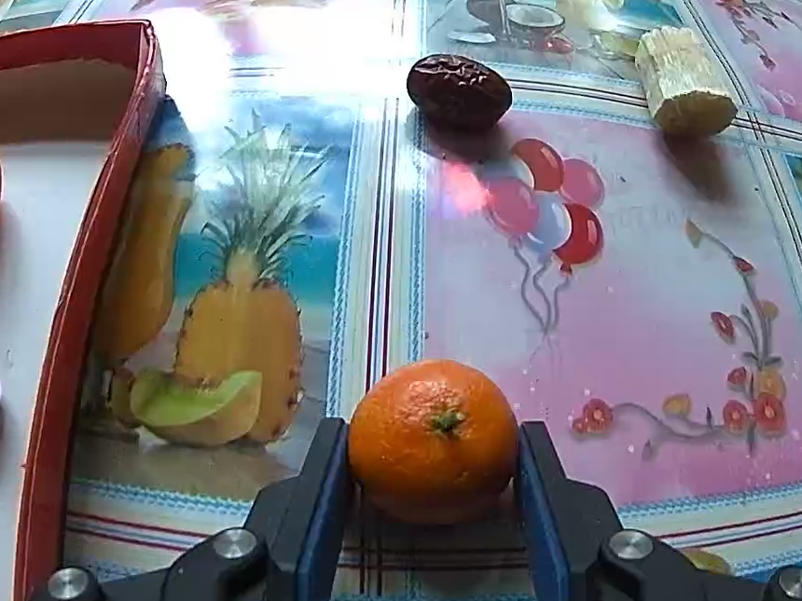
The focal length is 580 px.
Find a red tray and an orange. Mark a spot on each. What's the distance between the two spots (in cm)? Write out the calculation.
Red tray: pixel (103, 216), depth ≈ 12.2 cm
Orange: pixel (434, 439), depth ≈ 10.1 cm
Difference across the image ≈ 9.1 cm
Depth difference = 12.2 − 10.1 = 2.1 cm
Total distance = √(difference across the image² + depth difference²) = √(9.1² + 2.1²) = 9.3 cm
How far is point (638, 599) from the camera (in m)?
0.066
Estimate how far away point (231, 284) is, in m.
0.142
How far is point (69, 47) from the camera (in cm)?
15.0
